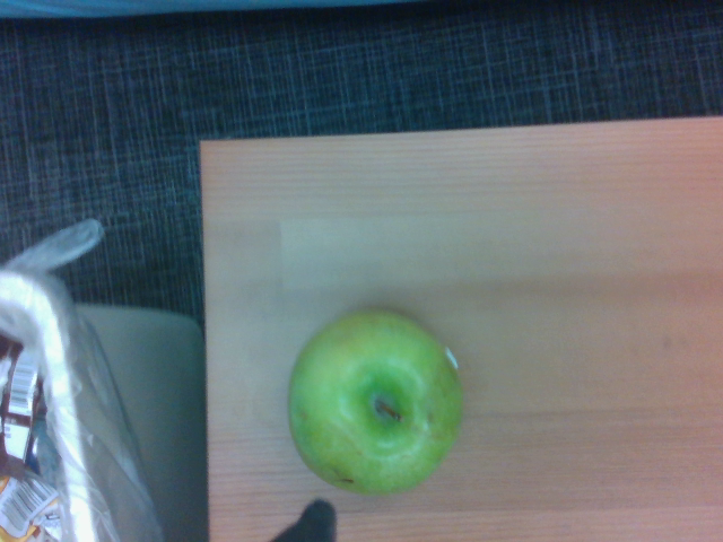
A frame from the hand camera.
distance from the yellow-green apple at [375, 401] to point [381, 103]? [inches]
22.9 inches
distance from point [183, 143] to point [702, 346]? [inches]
24.8 inches
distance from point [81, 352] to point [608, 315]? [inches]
11.4 inches
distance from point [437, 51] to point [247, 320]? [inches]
22.0 inches
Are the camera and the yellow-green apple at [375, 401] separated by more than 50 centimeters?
no
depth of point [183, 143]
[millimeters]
It's about 795 millimeters away.
